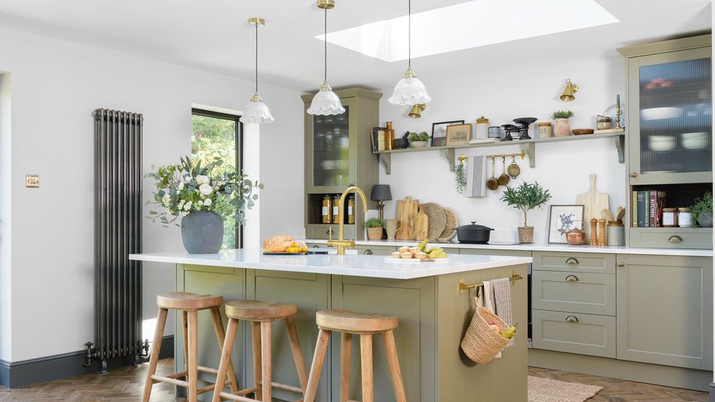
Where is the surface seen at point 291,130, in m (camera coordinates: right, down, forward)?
(-0.69, -0.74, 6.61)

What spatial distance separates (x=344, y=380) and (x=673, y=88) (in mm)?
3254

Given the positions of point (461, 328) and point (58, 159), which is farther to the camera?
point (58, 159)

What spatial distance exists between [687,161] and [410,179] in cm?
266

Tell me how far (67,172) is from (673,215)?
14.8 feet

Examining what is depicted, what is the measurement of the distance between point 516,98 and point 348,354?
345 cm

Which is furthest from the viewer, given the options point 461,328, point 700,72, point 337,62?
point 337,62

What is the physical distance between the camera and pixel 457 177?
6.08 metres

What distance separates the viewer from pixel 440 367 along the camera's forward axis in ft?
9.72

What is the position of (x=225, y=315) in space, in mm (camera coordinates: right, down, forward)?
(-843, 731, 4019)

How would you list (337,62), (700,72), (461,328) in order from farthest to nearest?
(337,62) → (700,72) → (461,328)

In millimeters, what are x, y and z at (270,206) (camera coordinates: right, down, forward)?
(-875, 57, 6328)

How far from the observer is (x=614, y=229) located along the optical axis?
5017 mm

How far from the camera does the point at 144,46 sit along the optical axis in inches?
194

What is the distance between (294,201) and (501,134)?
226 centimetres

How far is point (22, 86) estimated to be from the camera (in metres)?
4.52

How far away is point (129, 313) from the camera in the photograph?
198 inches

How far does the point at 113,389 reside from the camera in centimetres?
436

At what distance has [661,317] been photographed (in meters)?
4.41

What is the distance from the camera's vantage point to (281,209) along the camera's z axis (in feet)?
21.2

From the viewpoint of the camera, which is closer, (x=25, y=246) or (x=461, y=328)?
(x=461, y=328)

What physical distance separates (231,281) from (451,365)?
1572 mm

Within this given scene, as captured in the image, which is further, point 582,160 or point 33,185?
point 582,160
